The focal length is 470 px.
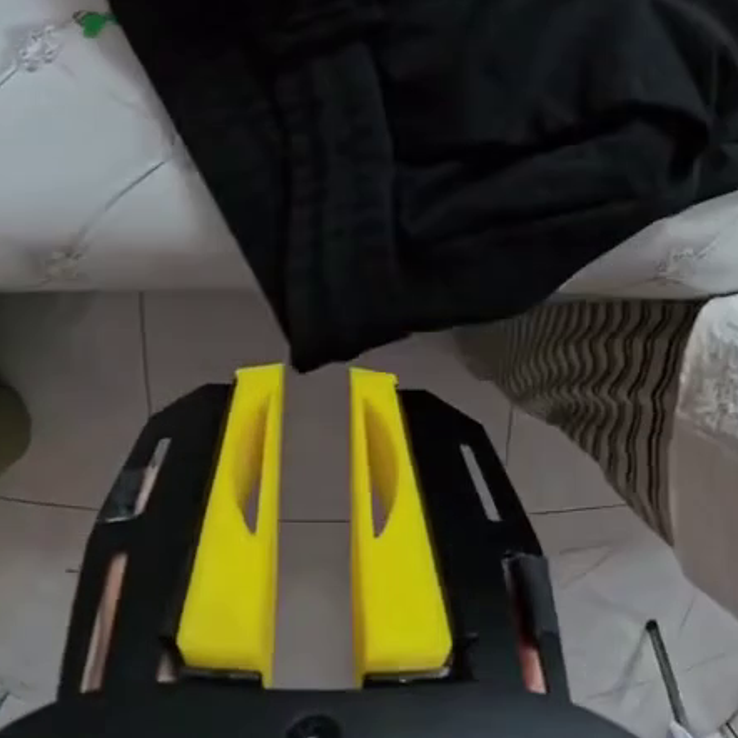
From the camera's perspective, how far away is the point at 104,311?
893 mm

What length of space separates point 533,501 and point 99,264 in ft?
3.559

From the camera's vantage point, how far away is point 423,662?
0.201 feet

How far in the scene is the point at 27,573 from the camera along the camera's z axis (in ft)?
3.350

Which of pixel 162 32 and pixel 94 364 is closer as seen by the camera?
pixel 162 32

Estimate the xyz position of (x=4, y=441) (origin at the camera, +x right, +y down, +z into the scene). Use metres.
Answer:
(-0.795, 0.160, 0.827)

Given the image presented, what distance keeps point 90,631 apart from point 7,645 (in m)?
1.754

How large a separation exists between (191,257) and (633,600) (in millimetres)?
1510

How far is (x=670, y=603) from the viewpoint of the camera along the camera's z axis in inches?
48.00

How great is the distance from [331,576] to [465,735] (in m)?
1.082

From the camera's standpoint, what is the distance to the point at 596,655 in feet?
4.031

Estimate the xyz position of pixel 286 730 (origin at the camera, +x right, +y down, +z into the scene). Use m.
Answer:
(-0.009, 0.043, 0.046)

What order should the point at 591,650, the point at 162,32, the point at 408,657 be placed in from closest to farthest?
1. the point at 408,657
2. the point at 162,32
3. the point at 591,650

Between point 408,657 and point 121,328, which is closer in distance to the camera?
point 408,657

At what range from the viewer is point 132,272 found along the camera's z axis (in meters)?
0.225

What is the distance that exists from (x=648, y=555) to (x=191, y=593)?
1.462 metres

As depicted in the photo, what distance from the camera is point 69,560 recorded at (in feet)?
3.321

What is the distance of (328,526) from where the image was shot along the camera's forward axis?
1011 mm

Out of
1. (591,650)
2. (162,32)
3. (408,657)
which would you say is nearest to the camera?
(408,657)

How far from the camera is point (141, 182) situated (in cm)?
19.4

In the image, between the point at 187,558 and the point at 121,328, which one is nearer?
the point at 187,558

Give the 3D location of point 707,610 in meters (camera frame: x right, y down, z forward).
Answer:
(1.180, 0.811, 1.261)

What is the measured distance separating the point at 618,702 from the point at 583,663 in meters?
0.344
